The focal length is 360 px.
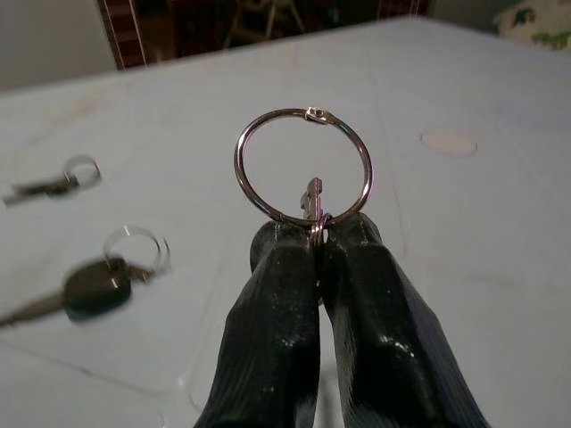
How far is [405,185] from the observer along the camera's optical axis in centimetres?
25.7

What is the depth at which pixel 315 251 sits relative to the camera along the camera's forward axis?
0.089 metres

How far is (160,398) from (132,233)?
0.347ft

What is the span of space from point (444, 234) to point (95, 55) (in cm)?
89.9

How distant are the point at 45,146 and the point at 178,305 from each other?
0.222 m

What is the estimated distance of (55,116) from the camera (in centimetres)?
35.9

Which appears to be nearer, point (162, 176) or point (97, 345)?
point (97, 345)

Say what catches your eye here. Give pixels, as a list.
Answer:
- large silver ring (304, 165)

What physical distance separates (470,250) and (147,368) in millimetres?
181

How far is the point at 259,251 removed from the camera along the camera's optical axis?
0.088 metres

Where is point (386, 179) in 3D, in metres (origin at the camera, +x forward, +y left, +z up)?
(0.262, -0.075, 0.022)

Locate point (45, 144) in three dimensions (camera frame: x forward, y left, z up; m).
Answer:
(0.314, 0.206, 0.057)

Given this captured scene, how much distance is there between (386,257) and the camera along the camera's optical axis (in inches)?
2.87

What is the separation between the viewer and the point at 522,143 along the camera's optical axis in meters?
0.304

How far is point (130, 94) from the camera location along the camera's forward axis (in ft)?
1.308

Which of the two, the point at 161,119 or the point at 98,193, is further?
the point at 161,119

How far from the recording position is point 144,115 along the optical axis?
35.5 centimetres

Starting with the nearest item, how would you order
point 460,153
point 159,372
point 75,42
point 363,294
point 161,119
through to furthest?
point 363,294, point 159,372, point 460,153, point 161,119, point 75,42
